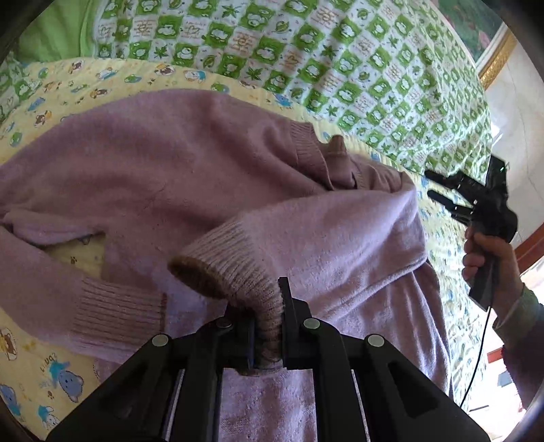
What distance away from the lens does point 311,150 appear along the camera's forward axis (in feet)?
0.77

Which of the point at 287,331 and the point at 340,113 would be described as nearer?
the point at 287,331

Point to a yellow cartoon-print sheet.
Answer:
[41, 371]

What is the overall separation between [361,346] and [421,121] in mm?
546

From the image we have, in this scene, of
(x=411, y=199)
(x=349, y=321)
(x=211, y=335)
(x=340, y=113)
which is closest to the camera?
(x=211, y=335)

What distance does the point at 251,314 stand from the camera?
86mm

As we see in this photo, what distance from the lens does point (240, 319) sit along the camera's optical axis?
82 mm

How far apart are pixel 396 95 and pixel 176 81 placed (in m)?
0.41

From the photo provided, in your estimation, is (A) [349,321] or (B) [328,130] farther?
(B) [328,130]

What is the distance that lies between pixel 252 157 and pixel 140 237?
0.454 ft

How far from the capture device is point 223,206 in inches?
7.34

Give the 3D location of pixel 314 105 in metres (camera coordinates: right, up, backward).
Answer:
(0.089, 0.238, -0.350)

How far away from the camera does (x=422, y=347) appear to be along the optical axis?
0.20 m

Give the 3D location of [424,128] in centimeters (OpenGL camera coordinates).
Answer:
(39.1, 25.2, -37.4)

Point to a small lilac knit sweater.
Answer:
[177, 177]

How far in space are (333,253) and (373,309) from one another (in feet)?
0.33

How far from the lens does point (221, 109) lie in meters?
0.23

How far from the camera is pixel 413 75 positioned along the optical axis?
0.26 meters

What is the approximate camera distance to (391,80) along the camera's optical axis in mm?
284
